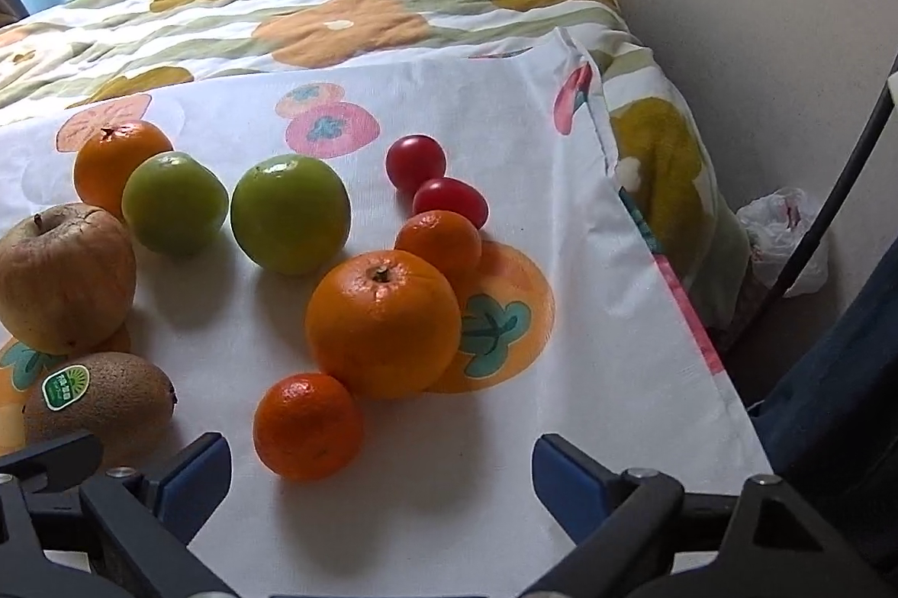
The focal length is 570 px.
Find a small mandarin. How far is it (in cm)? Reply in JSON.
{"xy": [309, 423], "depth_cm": 18.1}
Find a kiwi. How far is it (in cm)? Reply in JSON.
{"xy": [98, 399], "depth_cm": 18.7}
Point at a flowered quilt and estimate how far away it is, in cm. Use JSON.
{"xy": [292, 14], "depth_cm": 87.7}
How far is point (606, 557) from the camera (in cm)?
6.6
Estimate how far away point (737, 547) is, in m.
0.063
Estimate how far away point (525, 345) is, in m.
0.226
